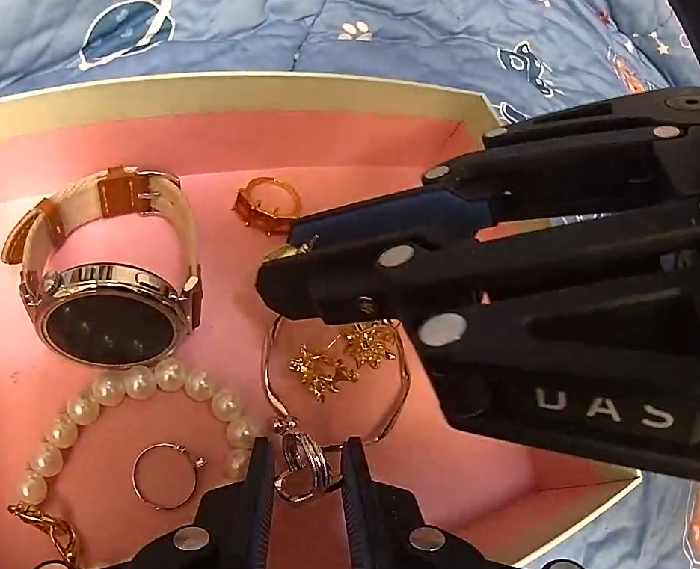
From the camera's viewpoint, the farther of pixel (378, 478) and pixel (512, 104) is pixel (512, 104).
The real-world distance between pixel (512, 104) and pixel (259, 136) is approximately 6.9 inches.
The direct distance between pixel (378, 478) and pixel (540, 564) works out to 3.0 inches.
